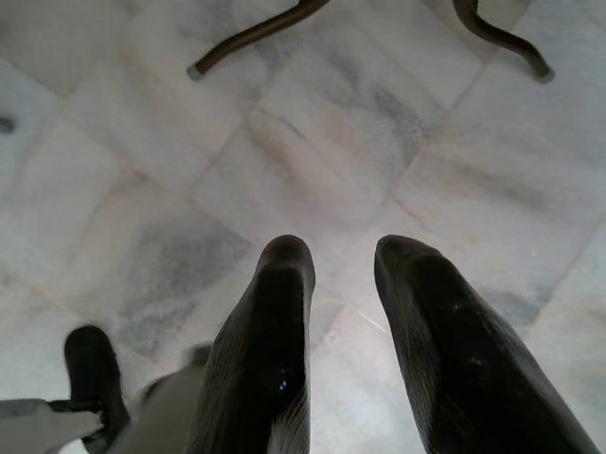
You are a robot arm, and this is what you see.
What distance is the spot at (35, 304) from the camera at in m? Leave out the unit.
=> 0.621
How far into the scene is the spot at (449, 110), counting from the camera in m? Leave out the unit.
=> 0.689
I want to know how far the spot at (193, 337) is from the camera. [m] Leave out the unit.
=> 0.625
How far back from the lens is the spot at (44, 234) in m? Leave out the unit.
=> 0.635
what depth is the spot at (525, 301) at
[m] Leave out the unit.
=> 0.655
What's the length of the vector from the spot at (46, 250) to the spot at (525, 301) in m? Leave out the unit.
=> 0.816
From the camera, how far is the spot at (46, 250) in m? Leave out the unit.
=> 0.632
